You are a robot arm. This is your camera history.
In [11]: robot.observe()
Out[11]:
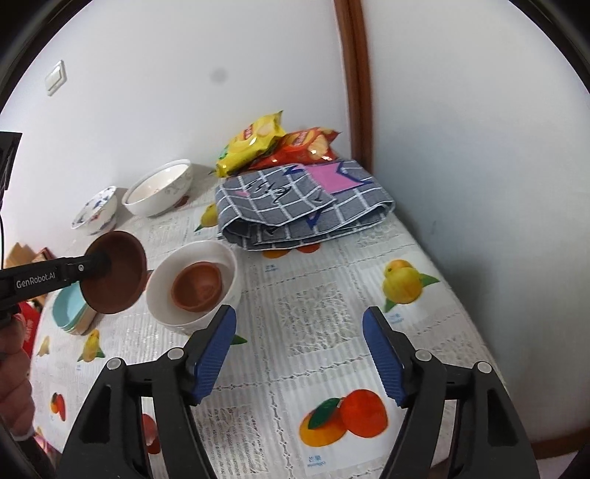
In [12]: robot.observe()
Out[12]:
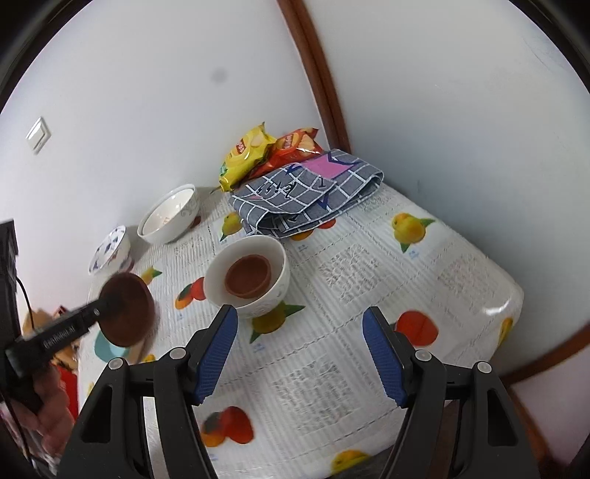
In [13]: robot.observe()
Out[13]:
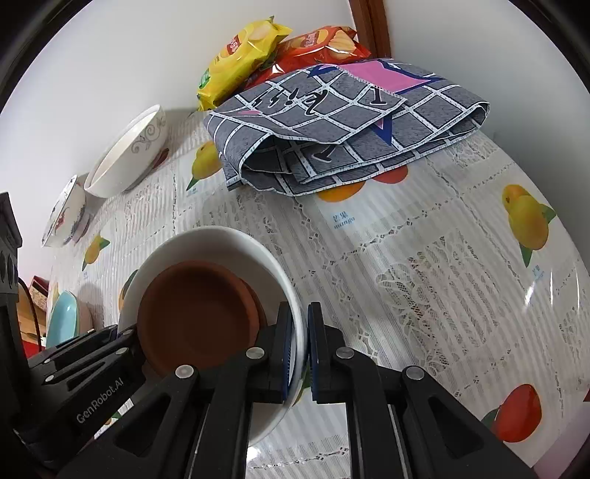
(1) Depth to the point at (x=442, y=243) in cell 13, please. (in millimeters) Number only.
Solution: 138
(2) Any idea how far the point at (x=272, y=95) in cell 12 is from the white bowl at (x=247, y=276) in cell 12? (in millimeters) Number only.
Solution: 537
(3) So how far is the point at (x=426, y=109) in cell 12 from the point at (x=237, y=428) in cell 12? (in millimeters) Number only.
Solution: 599
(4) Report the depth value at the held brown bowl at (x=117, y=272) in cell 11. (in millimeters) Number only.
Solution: 152
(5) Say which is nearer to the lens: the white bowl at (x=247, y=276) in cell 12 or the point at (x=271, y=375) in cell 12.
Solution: point at (x=271, y=375) in cell 12
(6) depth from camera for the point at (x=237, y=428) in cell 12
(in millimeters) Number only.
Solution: 206
